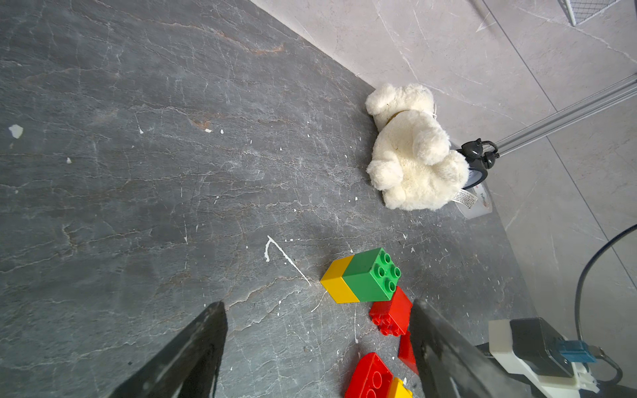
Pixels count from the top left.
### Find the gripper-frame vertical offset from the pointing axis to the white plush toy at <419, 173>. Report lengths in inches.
1.9 inches down

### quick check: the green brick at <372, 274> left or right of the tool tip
right

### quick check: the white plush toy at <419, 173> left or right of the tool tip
right

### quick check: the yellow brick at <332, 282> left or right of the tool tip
right

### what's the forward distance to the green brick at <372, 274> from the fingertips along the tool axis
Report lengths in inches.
3.3 inches

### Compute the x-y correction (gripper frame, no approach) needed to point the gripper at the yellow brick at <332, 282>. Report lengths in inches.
0.6 inches right; 4.1 inches down

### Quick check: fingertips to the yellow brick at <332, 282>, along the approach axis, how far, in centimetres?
11.0 centimetres

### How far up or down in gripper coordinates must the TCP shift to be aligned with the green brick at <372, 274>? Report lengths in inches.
2.5 inches down

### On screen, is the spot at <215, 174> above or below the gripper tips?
above

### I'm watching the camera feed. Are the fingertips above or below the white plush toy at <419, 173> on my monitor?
below

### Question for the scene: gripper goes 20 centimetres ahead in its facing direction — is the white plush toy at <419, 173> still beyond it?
yes

